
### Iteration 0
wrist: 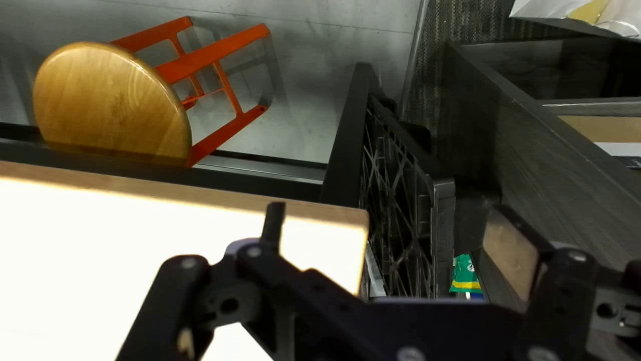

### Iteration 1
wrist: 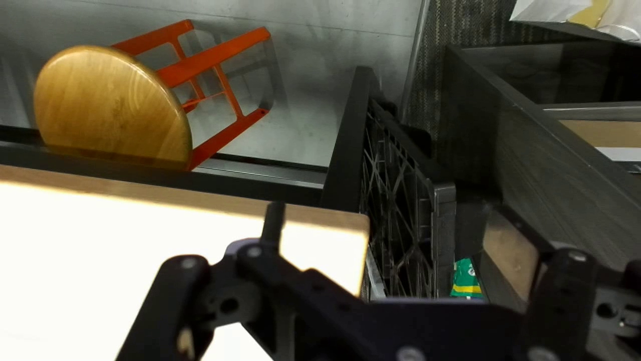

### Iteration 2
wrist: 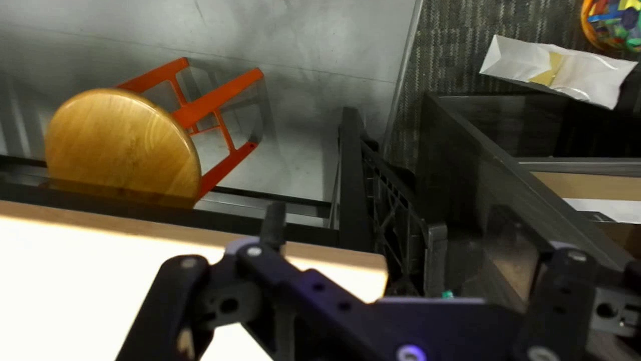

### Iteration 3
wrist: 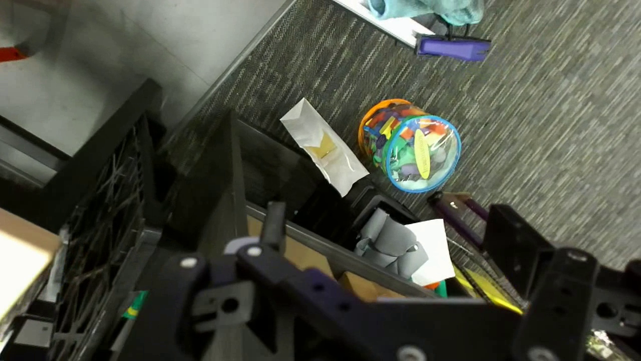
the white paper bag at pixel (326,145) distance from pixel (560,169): 149 centimeters
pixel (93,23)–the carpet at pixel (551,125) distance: 204 centimeters
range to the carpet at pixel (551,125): 187 centimeters
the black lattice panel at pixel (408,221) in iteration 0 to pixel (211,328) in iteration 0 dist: 72 centimeters
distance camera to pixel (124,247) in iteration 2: 46 centimeters
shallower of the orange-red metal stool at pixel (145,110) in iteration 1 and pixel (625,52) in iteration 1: the orange-red metal stool at pixel (145,110) in iteration 1
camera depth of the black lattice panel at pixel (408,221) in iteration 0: 80 centimeters
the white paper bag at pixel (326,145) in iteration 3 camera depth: 130 centimeters
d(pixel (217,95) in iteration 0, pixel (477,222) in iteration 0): 106 centimeters
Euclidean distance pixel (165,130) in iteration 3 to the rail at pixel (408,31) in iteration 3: 96 centimeters
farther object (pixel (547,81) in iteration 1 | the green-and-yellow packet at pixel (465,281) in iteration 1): pixel (547,81) in iteration 1
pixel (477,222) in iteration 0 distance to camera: 65 centimeters
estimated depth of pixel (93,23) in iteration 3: 119 centimeters
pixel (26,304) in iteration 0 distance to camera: 52 centimeters
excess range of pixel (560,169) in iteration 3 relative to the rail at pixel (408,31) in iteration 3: 71 centimeters
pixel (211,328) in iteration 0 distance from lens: 11 centimeters
